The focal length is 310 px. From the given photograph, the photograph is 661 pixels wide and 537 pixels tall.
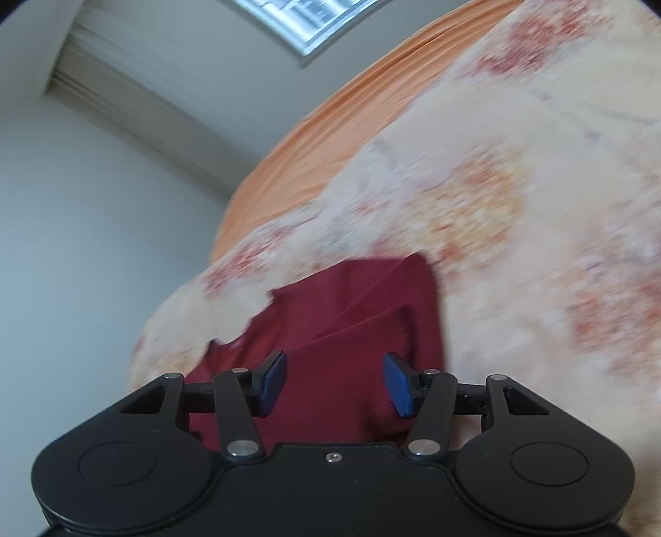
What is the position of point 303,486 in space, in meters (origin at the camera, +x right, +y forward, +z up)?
(-0.006, 0.047, -0.036)

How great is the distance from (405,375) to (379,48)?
232.2 centimetres

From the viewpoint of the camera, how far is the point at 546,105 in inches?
8.05

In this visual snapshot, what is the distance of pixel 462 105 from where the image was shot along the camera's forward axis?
0.956 ft

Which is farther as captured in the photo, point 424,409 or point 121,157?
point 121,157

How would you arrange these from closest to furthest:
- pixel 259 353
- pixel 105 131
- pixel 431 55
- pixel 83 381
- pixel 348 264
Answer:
pixel 348 264, pixel 259 353, pixel 431 55, pixel 83 381, pixel 105 131

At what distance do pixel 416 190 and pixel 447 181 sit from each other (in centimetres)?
3.5

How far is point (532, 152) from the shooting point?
0.210 m

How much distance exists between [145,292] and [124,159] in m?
1.119

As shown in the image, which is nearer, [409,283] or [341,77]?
[409,283]

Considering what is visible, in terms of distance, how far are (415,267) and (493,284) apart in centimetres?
6.3

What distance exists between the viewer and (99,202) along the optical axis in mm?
1532

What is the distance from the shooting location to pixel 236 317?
1.378ft

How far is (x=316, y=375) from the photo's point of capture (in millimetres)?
247

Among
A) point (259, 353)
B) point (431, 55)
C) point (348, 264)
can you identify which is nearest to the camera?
point (348, 264)

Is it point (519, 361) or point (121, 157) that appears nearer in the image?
point (519, 361)

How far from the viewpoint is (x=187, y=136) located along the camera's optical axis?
1.979m

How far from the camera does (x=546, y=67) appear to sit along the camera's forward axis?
20.6cm

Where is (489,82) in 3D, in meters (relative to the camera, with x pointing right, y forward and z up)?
(0.178, 0.267, 0.232)

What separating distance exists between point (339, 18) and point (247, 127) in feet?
3.718

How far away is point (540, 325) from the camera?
161 millimetres

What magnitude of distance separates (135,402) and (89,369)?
5.298 ft

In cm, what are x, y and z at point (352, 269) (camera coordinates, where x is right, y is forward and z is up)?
(1.7, 28.6, 1.4)
